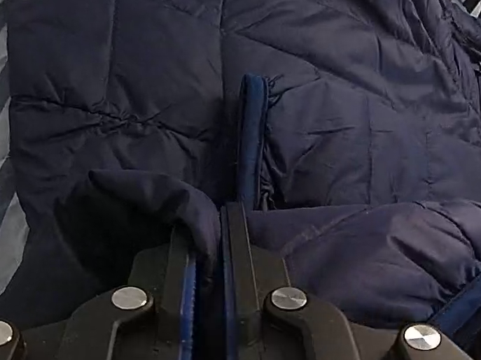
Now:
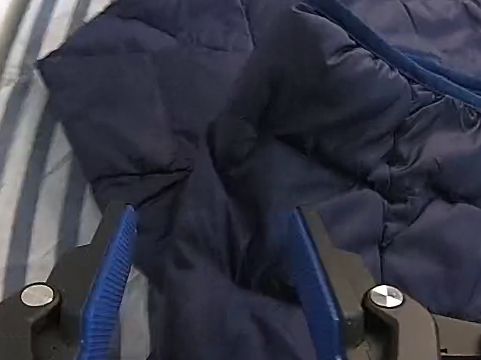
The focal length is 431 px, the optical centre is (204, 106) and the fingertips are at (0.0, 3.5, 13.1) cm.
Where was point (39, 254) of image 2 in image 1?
out of view
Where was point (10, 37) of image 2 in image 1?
out of view
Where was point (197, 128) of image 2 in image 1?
[135, 79]
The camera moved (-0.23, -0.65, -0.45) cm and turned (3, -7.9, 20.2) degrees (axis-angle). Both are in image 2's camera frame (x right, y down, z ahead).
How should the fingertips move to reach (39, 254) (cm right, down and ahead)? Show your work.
In image 1: out of view, so can't triangulate
Estimated depth ≈ 17.9 cm
Right of the camera ≈ -7.6 cm
Down from the camera ≈ 6.8 cm
Offset = (right, down, depth) - fingertips = (-7.6, 6.8, 17.9) - (0.0, 3.5, 13.1) = (-7.6, 3.3, 4.8) cm
Is that point where the fingertips would close? no
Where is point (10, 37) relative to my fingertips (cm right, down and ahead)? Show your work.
In image 1: out of view, so can't triangulate
Estimated depth ≈ 28.5 cm
Right of the camera ≈ -13.9 cm
Down from the camera ≈ -5.0 cm
Offset = (right, down, depth) - fingertips = (-13.9, -5.0, 28.5) - (0.0, 3.5, 13.1) = (-13.9, -8.5, 15.4) cm
Is that point where the fingertips would close? no
